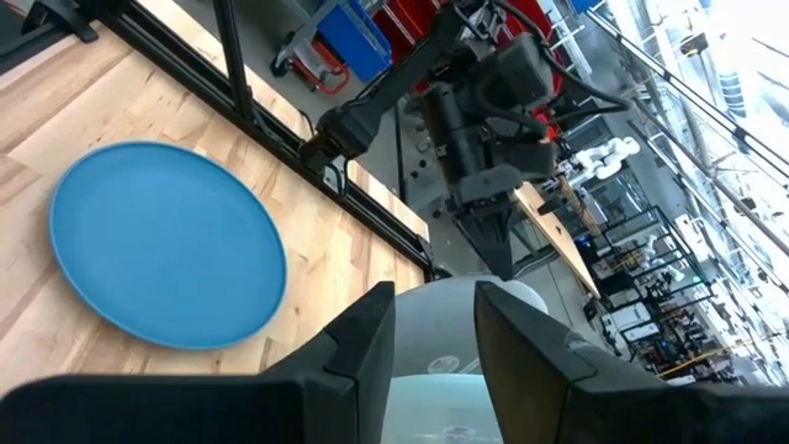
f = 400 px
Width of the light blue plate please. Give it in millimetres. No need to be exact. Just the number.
259
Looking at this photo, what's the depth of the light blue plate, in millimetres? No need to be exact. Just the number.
450
